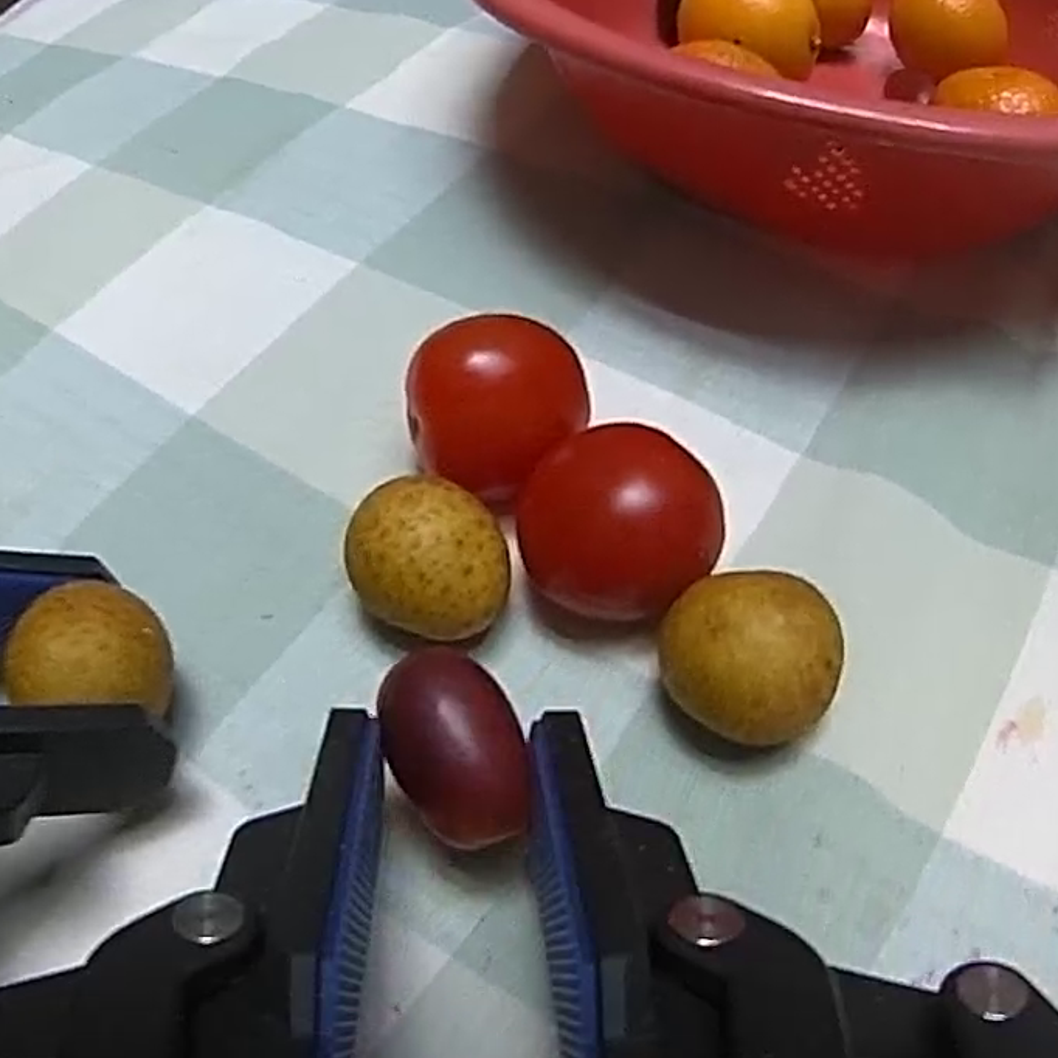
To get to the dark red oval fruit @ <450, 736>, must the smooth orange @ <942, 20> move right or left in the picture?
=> left
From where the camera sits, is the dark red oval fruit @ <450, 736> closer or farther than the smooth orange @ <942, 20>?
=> closer
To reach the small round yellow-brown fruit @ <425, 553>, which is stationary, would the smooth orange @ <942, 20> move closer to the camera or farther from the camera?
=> closer
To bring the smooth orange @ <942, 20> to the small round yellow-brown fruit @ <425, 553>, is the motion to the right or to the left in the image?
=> left
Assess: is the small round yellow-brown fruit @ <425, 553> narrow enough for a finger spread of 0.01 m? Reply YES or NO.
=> NO
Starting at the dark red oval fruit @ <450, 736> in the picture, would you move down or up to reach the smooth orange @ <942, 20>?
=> up
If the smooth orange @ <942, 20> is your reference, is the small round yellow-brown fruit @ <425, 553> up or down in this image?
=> down
